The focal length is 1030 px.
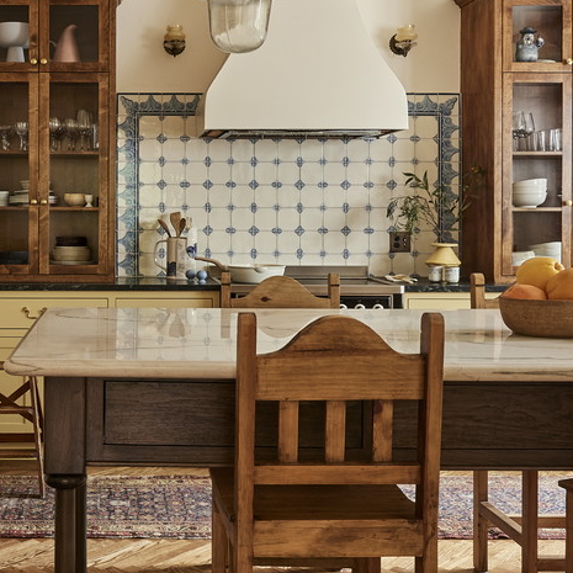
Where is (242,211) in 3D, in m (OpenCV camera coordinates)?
(-0.24, -0.42, 5.69)

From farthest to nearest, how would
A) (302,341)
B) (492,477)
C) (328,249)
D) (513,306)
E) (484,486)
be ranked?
(328,249)
(492,477)
(484,486)
(513,306)
(302,341)

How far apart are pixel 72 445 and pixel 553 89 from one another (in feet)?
12.2

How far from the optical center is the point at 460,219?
5.60 m

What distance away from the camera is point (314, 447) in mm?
2210

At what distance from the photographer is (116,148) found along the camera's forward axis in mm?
5379

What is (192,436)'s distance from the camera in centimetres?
223

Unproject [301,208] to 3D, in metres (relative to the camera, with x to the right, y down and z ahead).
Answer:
(0.09, -0.43, 5.68)

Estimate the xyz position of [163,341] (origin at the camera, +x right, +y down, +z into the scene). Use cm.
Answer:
(-28, 13, 243)

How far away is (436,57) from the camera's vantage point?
5537 mm

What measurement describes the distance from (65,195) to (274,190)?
1.10 m

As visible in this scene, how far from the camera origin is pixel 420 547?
6.55 ft

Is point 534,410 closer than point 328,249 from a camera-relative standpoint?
Yes

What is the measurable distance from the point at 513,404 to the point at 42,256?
3565mm

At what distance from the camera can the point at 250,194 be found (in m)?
5.68

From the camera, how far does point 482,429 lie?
2.18 metres

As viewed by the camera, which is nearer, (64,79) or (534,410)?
(534,410)

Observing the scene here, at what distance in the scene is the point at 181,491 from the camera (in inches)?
176

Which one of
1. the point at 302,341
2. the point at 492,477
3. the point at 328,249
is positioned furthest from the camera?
the point at 328,249

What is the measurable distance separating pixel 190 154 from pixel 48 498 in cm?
209

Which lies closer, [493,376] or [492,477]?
[493,376]

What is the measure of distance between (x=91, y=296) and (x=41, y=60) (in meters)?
1.20

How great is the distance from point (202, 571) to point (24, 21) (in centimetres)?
304
